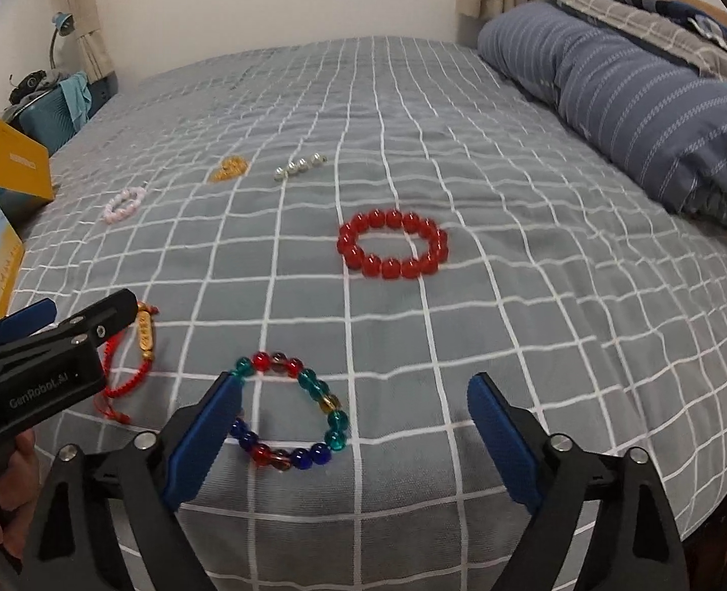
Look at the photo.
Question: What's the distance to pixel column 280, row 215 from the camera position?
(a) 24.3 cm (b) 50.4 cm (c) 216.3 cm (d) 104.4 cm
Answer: a

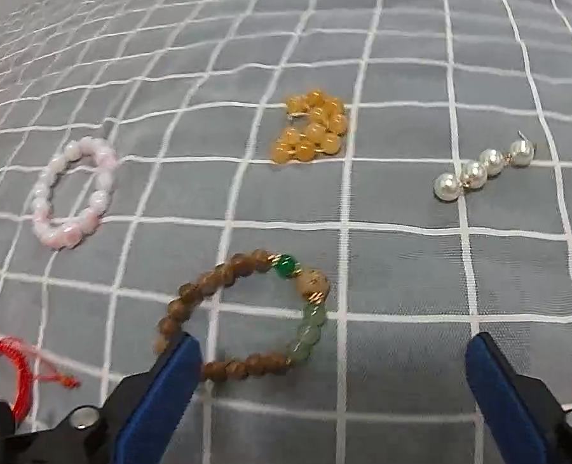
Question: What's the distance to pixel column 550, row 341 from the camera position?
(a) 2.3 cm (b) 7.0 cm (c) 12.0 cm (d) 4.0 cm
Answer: c

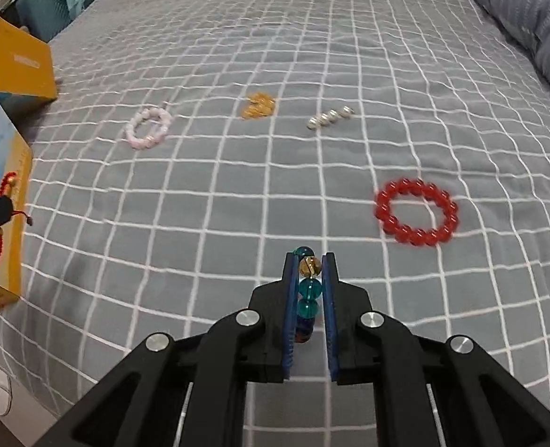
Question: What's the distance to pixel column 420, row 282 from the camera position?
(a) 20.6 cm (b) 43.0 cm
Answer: a

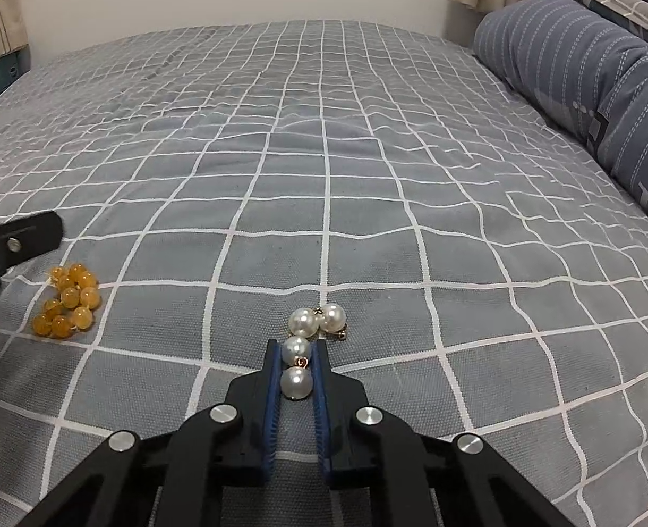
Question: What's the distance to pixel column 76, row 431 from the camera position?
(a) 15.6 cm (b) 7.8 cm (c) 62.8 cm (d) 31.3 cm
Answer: b

